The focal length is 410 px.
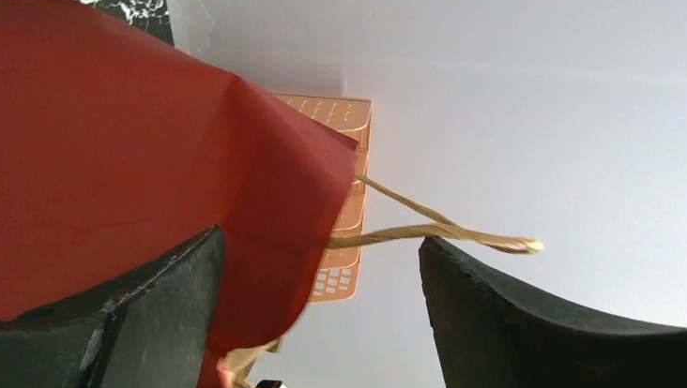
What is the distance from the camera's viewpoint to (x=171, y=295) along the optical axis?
0.333 ft

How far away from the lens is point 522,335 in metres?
0.07

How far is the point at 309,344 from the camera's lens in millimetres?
908

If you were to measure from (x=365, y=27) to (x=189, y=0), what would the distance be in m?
0.24

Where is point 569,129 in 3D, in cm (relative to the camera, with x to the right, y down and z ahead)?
(31.1, -8.9, 57.1)

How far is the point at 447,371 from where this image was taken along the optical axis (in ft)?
0.38

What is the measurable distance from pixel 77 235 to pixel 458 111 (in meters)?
0.51

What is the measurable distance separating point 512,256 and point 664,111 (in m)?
0.30

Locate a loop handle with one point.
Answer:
(432,233)

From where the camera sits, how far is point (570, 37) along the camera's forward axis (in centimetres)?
50.6

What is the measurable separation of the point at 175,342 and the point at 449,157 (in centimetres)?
56.0

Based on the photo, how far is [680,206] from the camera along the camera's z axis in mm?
610

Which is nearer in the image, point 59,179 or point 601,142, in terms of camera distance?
point 59,179

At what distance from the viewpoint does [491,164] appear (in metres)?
0.62

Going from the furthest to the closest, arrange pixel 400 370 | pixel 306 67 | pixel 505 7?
1. pixel 400 370
2. pixel 306 67
3. pixel 505 7

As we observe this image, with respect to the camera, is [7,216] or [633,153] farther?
[633,153]

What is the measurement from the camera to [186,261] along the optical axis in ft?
0.37

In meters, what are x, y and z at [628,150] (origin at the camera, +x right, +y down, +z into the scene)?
(0.395, -0.061, 0.575)
